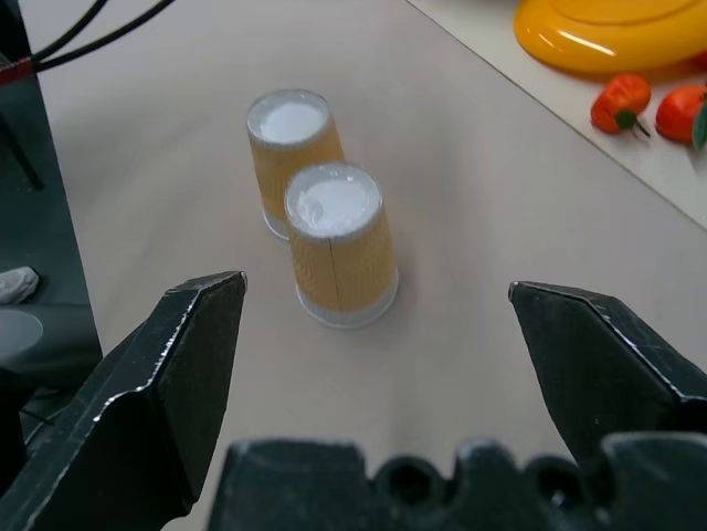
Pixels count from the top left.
Compare the depth of point (381, 206) and point (682, 178); which is closer to the camera? Use a full sentence.
Of point (381, 206) and point (682, 178), the one in front from the camera's view is point (381, 206).
For this image, determine the depth of the yellow dish located at (612, 34). Use a full sentence.
The range from the camera to the yellow dish located at (612, 34) is 36.4 cm.
the depth at point (341, 355)? Use a full sentence.
From the lens, point (341, 355) is about 26.6 cm away.
